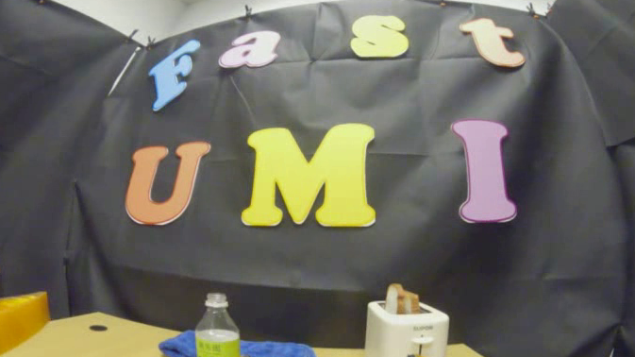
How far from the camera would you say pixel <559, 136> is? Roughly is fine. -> About 667 mm
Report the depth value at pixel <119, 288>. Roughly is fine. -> About 808 mm
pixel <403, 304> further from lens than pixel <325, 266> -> No
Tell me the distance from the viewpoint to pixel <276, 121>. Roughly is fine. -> About 919 mm
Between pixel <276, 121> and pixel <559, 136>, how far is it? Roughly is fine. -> About 852 mm
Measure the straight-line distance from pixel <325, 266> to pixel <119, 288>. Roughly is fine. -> About 726 mm
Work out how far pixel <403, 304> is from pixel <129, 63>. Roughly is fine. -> About 1765 mm
